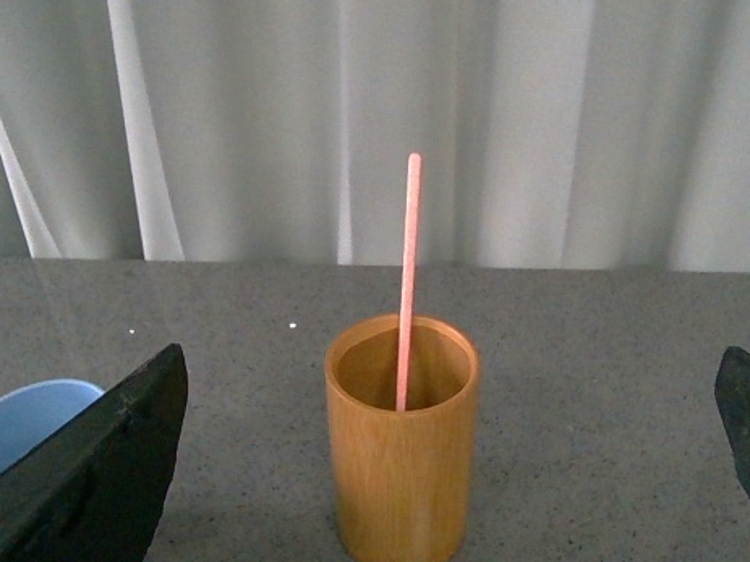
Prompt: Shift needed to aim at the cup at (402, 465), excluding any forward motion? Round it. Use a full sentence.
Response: The gripper is lined up with the cup at (402, 465) once it moves 0 inches left and 8 inches down.

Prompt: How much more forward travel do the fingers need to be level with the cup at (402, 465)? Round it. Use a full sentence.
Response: The forward offset of the cup at (402, 465) from the gripper's fingertips along the gripper's axis is 5 inches.

